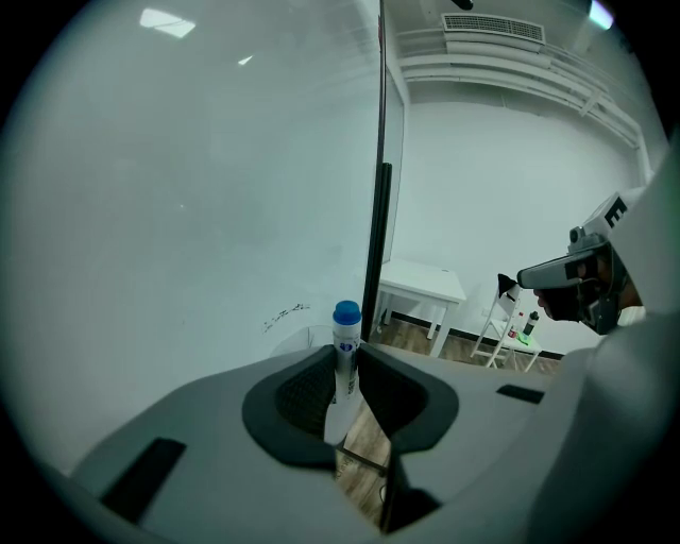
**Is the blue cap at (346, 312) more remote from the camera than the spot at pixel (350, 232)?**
No.

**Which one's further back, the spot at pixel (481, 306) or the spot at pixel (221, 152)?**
The spot at pixel (481, 306).

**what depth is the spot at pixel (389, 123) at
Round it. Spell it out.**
One hundred centimetres.

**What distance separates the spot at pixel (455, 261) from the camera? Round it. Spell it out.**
One hundred forty-six centimetres.

